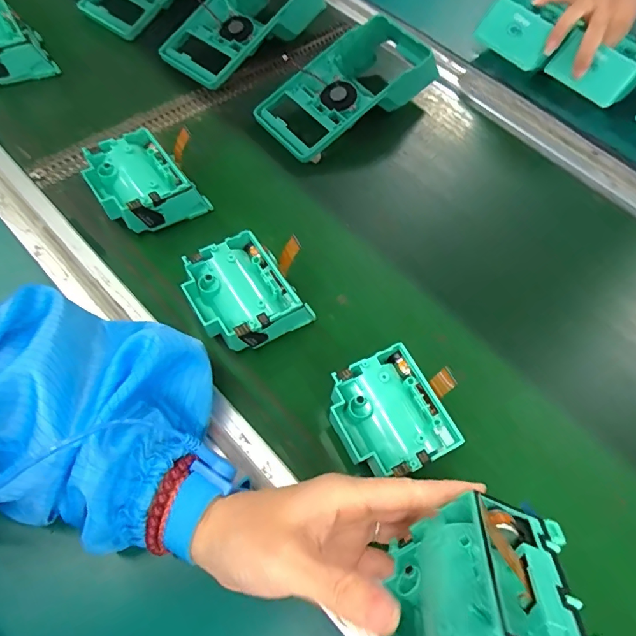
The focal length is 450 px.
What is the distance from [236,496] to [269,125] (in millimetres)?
348

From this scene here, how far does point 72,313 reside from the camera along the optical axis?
284 millimetres

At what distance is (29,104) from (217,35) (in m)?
0.21

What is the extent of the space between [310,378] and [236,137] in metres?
0.27

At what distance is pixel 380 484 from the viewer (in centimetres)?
22.2

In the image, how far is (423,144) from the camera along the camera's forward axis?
456mm

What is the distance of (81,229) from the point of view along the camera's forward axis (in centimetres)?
36.8

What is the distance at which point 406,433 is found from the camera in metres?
0.28

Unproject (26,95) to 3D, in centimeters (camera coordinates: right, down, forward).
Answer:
(-30.5, -23.3, 47.4)

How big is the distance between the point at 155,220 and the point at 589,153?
43.2 centimetres

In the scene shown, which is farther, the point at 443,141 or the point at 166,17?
the point at 166,17

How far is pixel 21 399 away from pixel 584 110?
1.835 ft

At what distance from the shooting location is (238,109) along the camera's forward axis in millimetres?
461

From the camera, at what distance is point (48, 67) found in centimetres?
45.9

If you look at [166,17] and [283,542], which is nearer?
[283,542]

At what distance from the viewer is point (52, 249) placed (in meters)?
0.36

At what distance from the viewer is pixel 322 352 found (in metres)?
0.34

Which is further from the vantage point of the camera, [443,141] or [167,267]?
[443,141]

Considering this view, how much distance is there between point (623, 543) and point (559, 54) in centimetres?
46.1

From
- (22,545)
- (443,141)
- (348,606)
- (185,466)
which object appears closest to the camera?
(348,606)

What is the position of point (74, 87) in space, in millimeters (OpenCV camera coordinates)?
(-254, -240, 472)

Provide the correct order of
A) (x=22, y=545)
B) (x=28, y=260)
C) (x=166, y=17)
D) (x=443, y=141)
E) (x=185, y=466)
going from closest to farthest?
(x=185, y=466), (x=22, y=545), (x=28, y=260), (x=443, y=141), (x=166, y=17)

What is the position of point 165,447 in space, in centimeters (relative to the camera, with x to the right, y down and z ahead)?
(-8.2, 6.9, 24.2)
